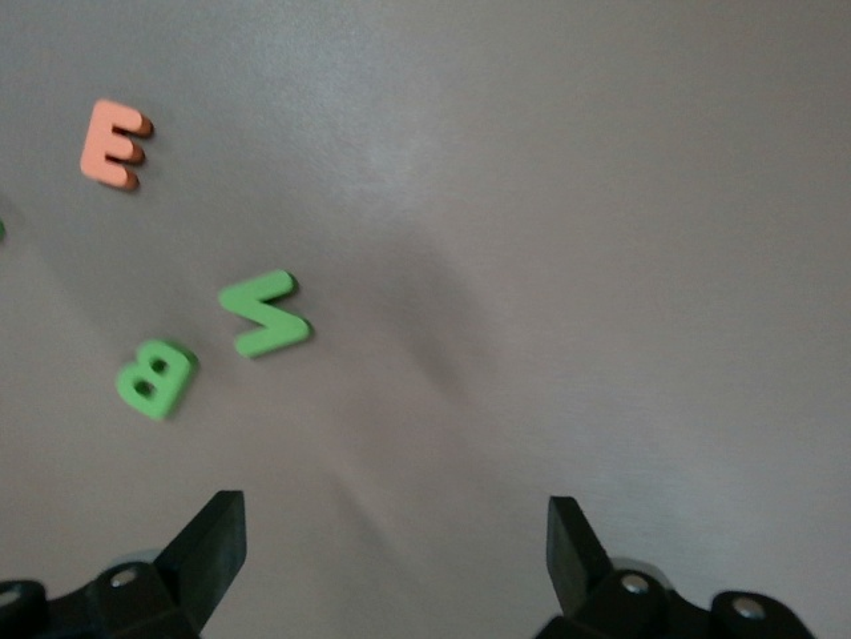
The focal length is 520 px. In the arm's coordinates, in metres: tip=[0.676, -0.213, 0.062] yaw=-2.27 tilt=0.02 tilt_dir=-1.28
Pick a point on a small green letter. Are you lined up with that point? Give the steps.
Small green letter: at (152, 385)
Where the gripper would land: (405, 455)
Gap right in the picture: about -0.111 m
Gap up in the picture: about 0.033 m
Picture right, in the arm's axes = (cos(yaw), sin(yaw)) = (cos(-2.27), sin(-2.27)) = (-0.644, -0.765)
Picture up, in the arm's axes = (-sin(yaw), cos(yaw)) = (0.765, -0.644)
Move = gap right * picture right + gap up * picture up = -0.111 * (-0.644, -0.765) + 0.033 * (0.765, -0.644) = (0.097, 0.064) m
Goal = tip + move = (0.676, -0.213) + (0.097, 0.064) = (0.773, -0.149) m
Distance to move = sqrt(0.097^2 + 0.064^2) = 0.116 m
Lined up (within 0.02 m)? 0.116 >= 0.02, so no
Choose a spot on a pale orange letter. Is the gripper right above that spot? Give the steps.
Pale orange letter: at (108, 147)
Where the gripper would land: (405, 455)
Gap right in the picture: about -0.118 m
Gap up in the picture: about 0.134 m
Picture right, in the arm's axes = (cos(yaw), sin(yaw)) = (cos(-2.27), sin(-2.27)) = (-0.644, -0.765)
Picture up, in the arm's axes = (-sin(yaw), cos(yaw)) = (0.765, -0.644)
Move = gap right * picture right + gap up * picture up = -0.118 * (-0.644, -0.765) + 0.134 * (0.765, -0.644) = (0.179, 0.004) m
Goal = tip + move = (0.676, -0.213) + (0.179, 0.004) = (0.855, -0.209) m
Distance to move = sqrt(0.179^2 + 0.004^2) = 0.179 m
Lined up (within 0.02 m)? 0.179 >= 0.02, so no
